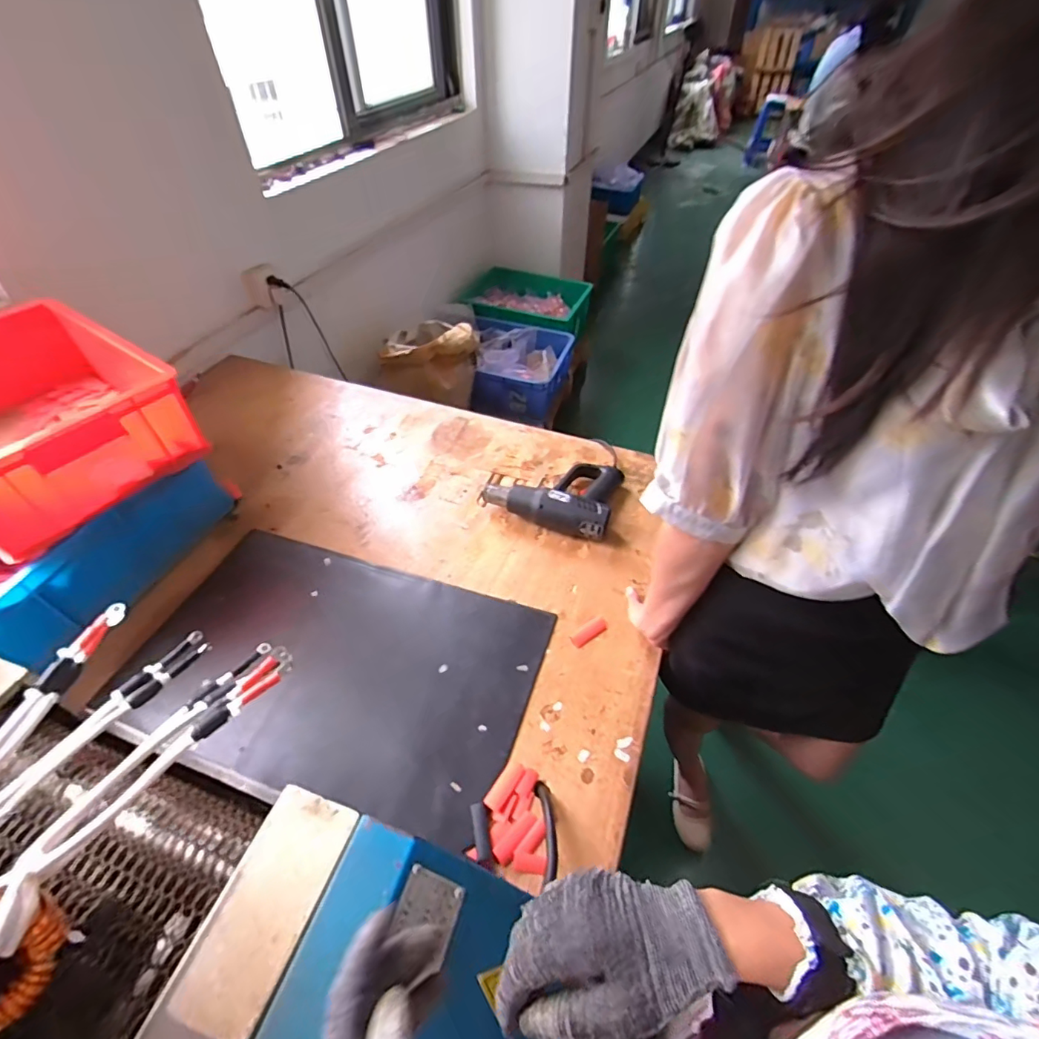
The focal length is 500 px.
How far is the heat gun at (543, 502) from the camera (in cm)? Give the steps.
Edge pixels: (485, 485), (610, 519)
Real size ≈ 24.2 cm
Apparent size = sqrt((610 - 485)^2 + (519 - 485)^2) = 130 px
Distance = focal length * real size / apparent size = 500 * 24.2 / 130 = 93.1 cm
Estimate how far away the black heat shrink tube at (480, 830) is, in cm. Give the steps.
Edge pixels: (478, 801), (485, 867)
Real size ≈ 7.9 cm
Apparent size = sqrt((485 - 478)^2 + (867 - 801)^2) = 66 px
Distance = focal length * real size / apparent size = 500 * 7.9 / 66 = 59.8 cm
